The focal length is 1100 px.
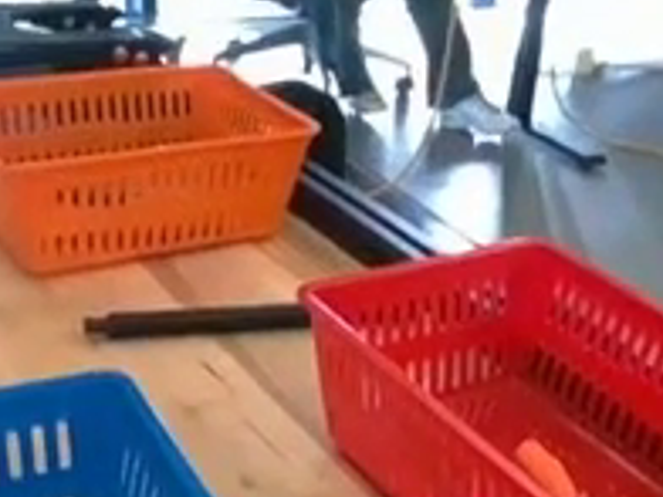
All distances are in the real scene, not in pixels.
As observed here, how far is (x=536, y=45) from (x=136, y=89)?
306.2cm

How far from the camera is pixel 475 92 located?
143.01 inches

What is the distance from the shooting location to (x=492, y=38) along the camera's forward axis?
3871mm

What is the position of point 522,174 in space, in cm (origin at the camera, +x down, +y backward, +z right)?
(-20.8, -319.5, 55.0)

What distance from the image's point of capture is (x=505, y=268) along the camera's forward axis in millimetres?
414

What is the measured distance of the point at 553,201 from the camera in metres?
3.025

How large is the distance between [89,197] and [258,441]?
5.82 inches

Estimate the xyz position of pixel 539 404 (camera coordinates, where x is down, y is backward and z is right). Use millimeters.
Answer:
(60, -417, 80)

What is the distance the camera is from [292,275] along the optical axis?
50.3 cm

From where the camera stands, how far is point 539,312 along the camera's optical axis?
0.420 metres

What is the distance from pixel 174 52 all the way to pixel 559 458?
33.7cm

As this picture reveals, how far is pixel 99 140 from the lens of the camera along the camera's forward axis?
1.864 feet

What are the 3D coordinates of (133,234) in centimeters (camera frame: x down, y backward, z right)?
(-0.5, -49.2, -8.8)

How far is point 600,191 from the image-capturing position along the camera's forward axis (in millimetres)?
3137

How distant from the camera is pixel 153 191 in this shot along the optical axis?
0.485 m

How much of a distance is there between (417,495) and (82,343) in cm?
16.1
